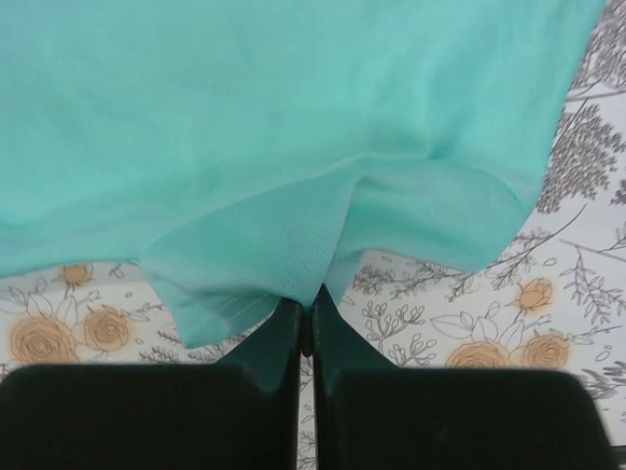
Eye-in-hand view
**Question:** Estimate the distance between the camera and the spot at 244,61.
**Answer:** 20.9 cm.

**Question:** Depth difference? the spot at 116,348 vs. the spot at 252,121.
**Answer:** 3.5 cm.

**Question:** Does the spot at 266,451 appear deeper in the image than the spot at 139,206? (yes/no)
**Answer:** No.

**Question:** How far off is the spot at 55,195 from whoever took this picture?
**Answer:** 22.1 cm.

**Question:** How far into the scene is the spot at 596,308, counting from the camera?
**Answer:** 24.0 cm.

